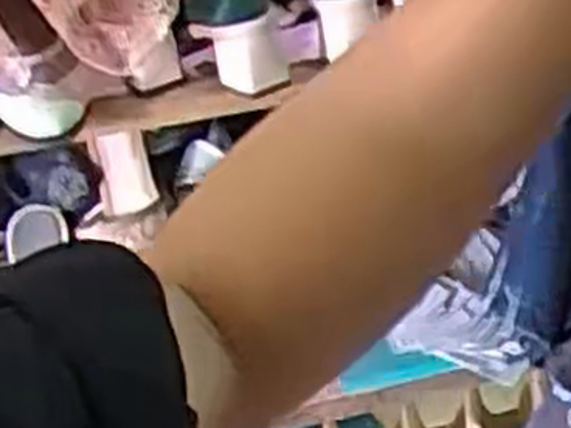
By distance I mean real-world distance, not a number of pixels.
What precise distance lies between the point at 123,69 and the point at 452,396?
0.728 meters

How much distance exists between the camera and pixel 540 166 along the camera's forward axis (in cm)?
82.8

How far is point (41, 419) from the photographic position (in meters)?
0.313

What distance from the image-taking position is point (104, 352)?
0.338 meters

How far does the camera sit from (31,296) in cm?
34.0

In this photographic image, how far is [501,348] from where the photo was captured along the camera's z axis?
1042mm

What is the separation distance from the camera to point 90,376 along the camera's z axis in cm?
33.0

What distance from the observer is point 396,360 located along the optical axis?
1063 millimetres

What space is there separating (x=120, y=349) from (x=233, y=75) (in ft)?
2.364

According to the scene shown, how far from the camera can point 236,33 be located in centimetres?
101.4

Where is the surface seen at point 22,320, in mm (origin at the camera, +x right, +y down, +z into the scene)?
(-74, 30, 335)

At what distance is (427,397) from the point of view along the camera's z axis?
152.1 cm

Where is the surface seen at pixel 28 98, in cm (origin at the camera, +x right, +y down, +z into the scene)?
(-20.8, -9.2, 99.1)

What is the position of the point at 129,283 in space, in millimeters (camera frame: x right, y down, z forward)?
(-47, 21, 355)
